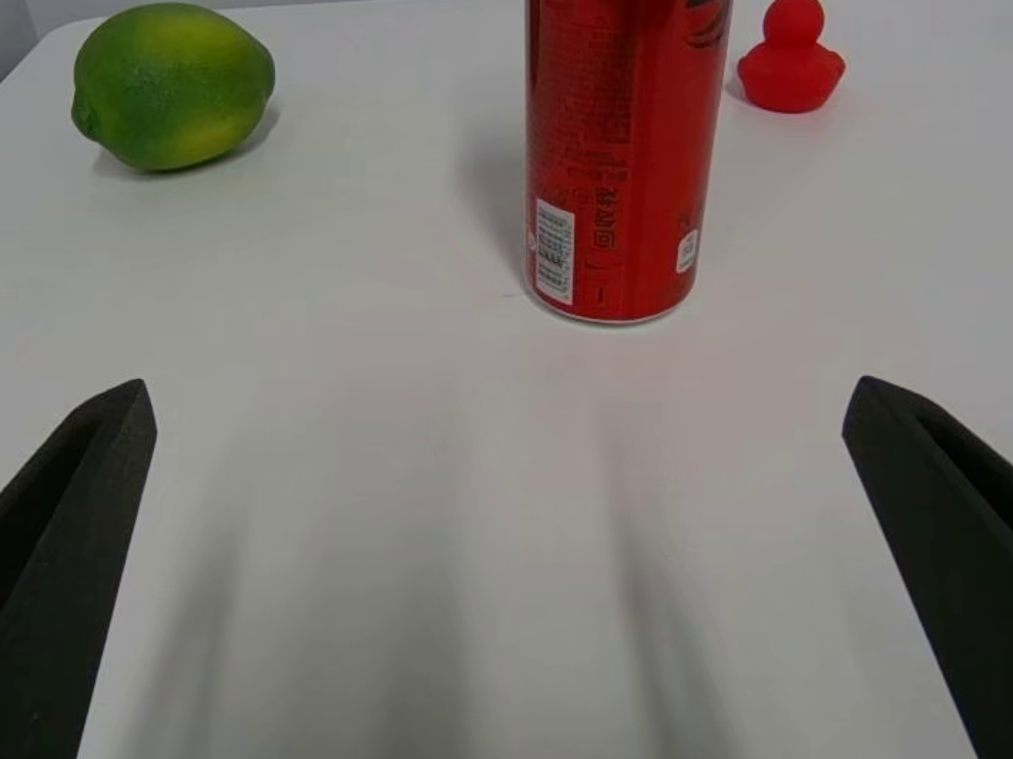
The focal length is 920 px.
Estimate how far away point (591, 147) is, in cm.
26.3
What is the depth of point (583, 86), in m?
0.25
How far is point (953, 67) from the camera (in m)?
0.44
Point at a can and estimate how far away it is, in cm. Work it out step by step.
Position in the image: (621, 126)
Endpoints: (527, 124), (716, 125)
Size in pixels = sqrt((716 - 527)^2 + (125 - 124)^2) = 189 px
True size: about 5.5 cm
Depth = focal length * true size / size in pixels = 920 * 5.5 / 189 = 26.8 cm
